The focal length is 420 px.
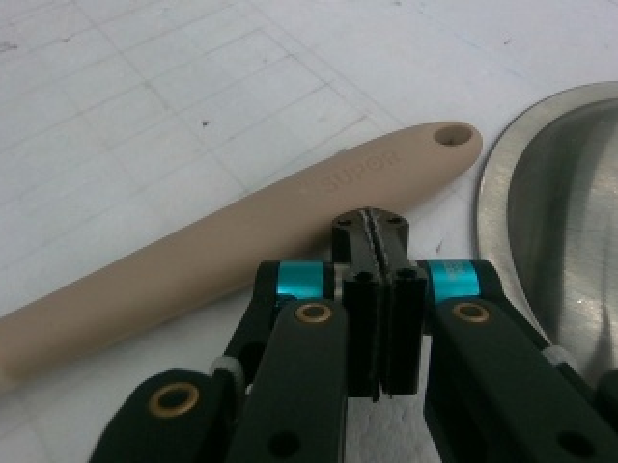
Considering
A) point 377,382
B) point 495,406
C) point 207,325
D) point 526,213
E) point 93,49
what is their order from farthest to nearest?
point 93,49 → point 526,213 → point 207,325 → point 377,382 → point 495,406

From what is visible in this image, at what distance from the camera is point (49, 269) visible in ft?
0.359

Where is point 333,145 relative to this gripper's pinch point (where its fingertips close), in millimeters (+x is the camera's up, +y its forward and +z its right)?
(33, 19, -5)

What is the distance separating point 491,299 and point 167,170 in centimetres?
9.6

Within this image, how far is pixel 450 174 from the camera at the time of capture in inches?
4.23

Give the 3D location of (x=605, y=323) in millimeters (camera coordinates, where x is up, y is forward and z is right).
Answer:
(-22, 98, 72)

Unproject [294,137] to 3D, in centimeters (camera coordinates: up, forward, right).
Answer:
(2.9, 13.2, -0.4)

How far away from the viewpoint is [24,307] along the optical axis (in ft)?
0.325

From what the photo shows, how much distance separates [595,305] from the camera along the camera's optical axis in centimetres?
10.1

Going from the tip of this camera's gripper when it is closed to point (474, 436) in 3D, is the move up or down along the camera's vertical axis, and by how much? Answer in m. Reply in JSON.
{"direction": "down", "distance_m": 0.022}

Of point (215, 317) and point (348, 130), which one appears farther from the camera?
point (348, 130)

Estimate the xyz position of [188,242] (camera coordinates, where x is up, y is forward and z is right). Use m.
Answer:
(-0.002, 0.087, -0.025)

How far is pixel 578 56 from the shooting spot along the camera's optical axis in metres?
0.155

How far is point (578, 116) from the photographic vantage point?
0.135m

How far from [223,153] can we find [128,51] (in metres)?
0.061

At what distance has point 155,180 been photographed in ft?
0.406

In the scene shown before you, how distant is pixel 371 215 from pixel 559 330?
0.055 meters

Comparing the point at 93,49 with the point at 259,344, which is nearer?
the point at 259,344

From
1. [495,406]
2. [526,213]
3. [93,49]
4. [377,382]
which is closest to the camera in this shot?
[495,406]

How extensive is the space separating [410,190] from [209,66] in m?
0.092

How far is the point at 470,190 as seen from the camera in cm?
12.3

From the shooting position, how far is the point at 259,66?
14.9 cm

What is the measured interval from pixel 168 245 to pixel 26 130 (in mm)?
82

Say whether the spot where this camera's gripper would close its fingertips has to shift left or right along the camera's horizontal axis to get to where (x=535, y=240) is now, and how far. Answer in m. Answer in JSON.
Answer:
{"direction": "right", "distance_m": 0.049}

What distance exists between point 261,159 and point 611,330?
0.336ft

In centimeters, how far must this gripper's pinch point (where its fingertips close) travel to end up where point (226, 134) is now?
5.7

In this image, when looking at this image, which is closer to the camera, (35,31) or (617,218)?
(617,218)
